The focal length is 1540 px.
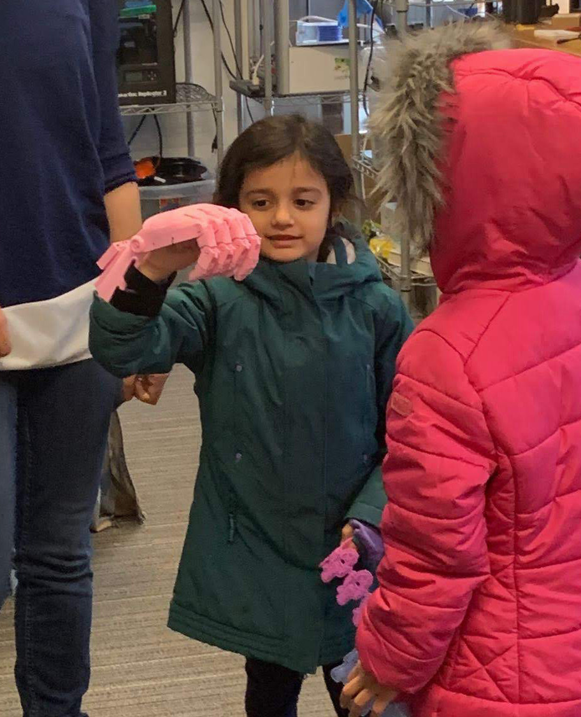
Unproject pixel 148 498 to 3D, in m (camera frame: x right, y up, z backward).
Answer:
(-0.34, -0.33, -3.64)

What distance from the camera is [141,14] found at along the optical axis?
5231 mm

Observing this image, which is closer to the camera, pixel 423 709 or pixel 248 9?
pixel 423 709

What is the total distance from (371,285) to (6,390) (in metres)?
0.47

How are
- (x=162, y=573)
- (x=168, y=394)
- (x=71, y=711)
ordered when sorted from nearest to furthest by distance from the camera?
(x=71, y=711) < (x=162, y=573) < (x=168, y=394)

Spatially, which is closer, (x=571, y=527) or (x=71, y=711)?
(x=571, y=527)

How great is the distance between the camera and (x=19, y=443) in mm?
1988

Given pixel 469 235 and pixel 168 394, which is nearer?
pixel 469 235

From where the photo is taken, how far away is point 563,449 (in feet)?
5.11

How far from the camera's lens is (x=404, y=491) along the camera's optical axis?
1.54 m

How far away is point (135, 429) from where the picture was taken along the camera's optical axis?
4.15 meters

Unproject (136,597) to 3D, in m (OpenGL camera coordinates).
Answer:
(-0.31, -0.48, -3.11)

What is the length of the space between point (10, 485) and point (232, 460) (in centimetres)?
28

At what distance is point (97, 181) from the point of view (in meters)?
1.96

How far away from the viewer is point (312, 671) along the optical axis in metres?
1.92

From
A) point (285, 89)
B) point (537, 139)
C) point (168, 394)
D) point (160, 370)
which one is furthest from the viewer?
point (285, 89)

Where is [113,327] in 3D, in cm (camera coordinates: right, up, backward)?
(-19, 3, -169)

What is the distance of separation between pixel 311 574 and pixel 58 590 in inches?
14.5

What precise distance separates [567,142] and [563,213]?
0.07 m

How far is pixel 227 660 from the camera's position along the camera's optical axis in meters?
2.84

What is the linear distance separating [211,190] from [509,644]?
157 inches

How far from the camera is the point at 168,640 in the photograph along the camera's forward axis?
2921 millimetres

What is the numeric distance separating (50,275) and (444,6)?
3.81 meters
